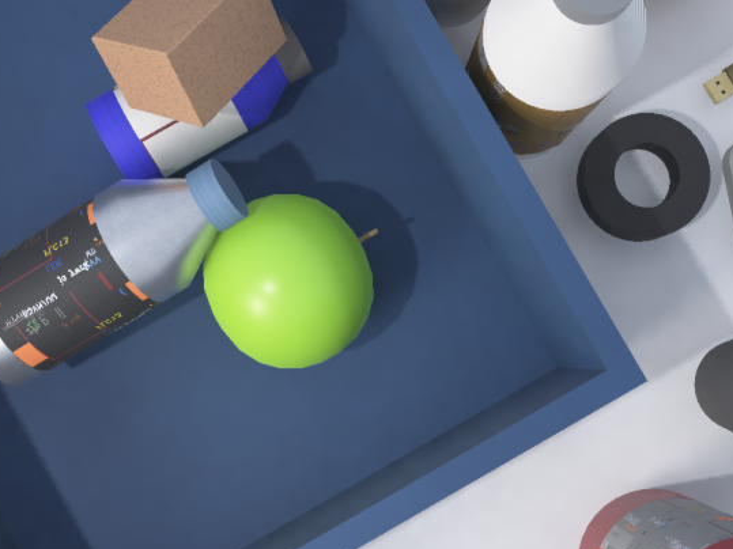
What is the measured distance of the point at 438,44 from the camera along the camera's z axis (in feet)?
1.556

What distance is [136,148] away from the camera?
1.776ft

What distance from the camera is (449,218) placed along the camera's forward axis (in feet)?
1.927

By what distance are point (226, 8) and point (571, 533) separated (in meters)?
0.302

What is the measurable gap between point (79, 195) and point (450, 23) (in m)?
0.205

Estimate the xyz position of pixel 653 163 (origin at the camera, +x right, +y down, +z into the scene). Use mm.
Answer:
(145, -56, 593)

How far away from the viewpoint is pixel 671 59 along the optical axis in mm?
597

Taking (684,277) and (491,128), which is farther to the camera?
(684,277)

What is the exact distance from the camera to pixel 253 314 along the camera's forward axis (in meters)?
0.508

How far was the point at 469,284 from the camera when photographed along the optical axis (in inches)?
23.03

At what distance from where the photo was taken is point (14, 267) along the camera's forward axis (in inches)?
19.97

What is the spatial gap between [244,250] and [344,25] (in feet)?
0.491

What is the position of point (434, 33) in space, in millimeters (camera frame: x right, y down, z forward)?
(28, -98, 475)

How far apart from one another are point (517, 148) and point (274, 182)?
12.2 centimetres

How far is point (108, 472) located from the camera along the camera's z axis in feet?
1.892
